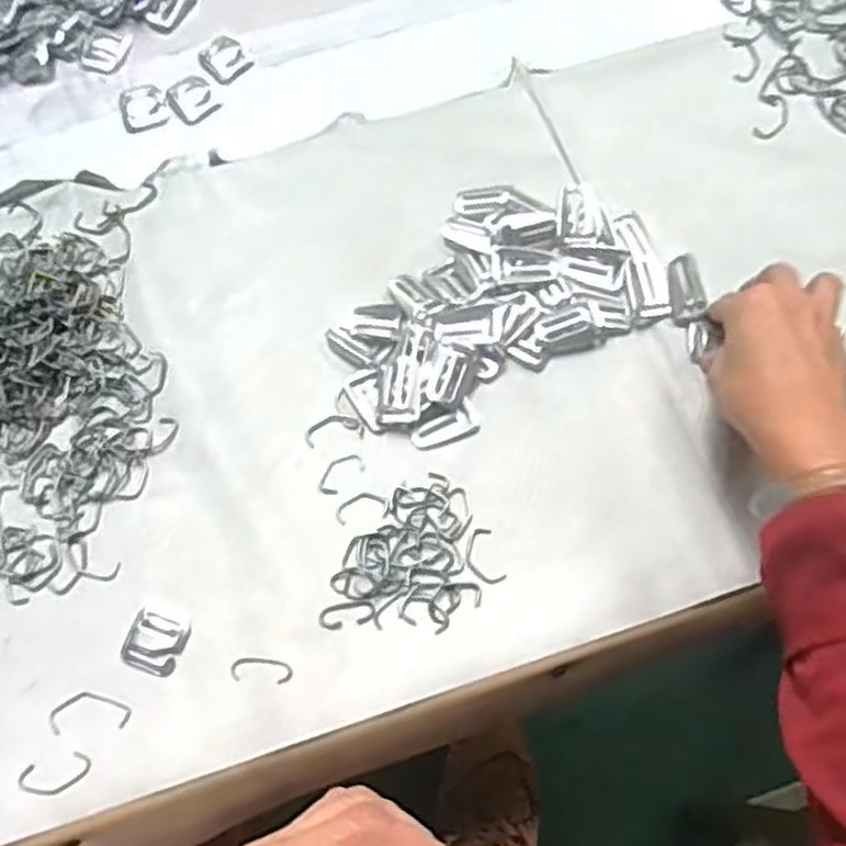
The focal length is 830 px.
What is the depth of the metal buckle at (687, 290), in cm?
50.6
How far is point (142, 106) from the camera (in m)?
0.586
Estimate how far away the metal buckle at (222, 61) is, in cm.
59.7
